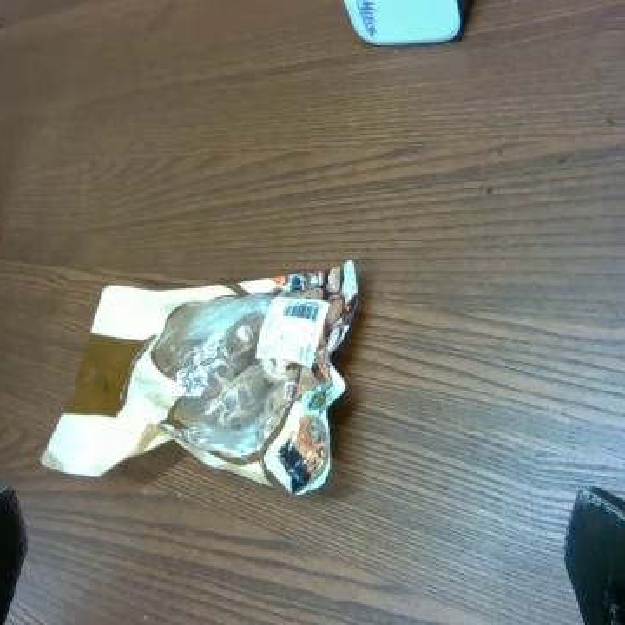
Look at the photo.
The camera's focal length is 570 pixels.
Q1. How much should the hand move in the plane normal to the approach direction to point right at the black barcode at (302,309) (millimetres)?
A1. You'd move 6 mm to the right and 83 mm down.

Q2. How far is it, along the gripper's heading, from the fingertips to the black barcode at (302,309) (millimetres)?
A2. About 265 mm, forward only.

